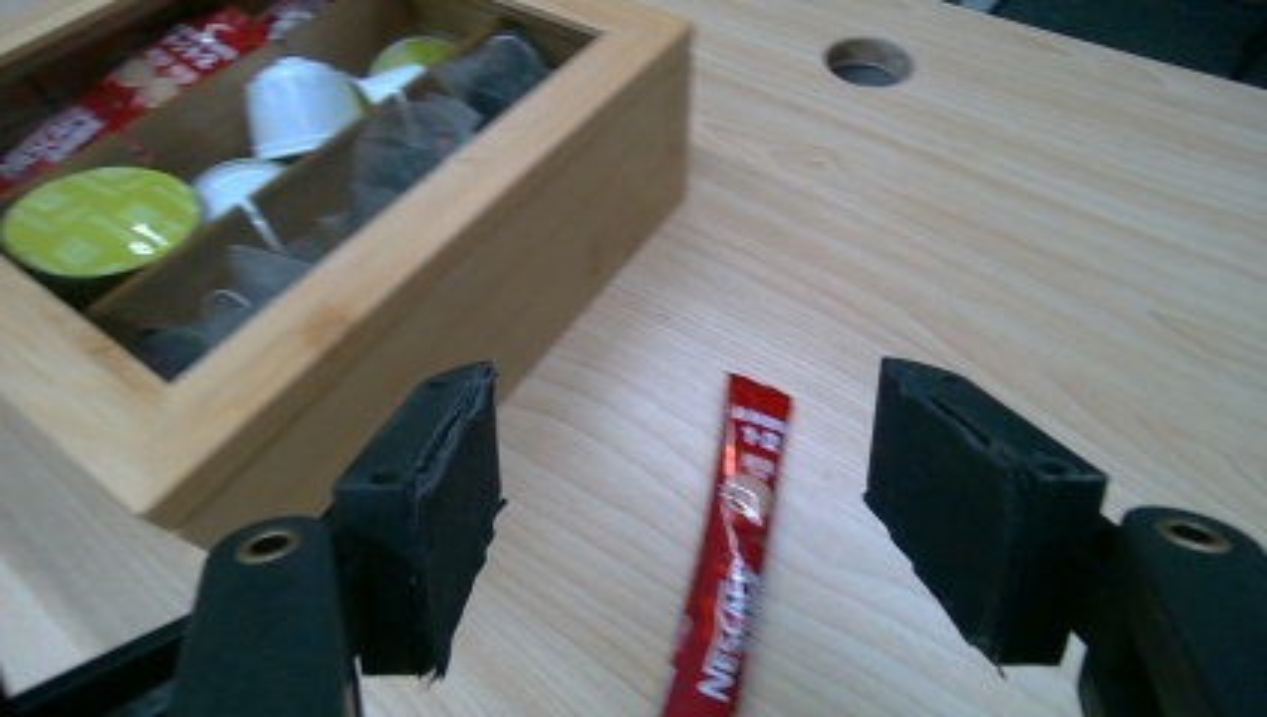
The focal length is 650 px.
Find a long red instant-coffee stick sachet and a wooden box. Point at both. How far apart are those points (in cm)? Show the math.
Long red instant-coffee stick sachet: pixel (715, 631), depth ≈ 19.5 cm
Wooden box: pixel (458, 282), depth ≈ 19.3 cm
Gap in the image plane ≈ 13.0 cm
Depth gap = 19.5 − 19.3 = 0.2 cm
Straight-line distance = √(gap in the image plane² + depth gap²) = √(13.0² + 0.2²) = 13.0 cm
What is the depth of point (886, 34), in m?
0.385
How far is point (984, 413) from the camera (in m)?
0.078
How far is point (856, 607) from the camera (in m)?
0.206
